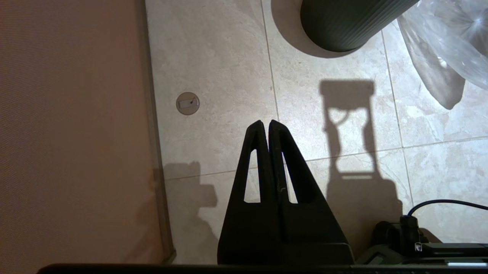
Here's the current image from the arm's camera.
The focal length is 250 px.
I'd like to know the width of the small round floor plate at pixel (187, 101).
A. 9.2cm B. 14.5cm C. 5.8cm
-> C
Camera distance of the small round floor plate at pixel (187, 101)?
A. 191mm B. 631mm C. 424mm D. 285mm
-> B
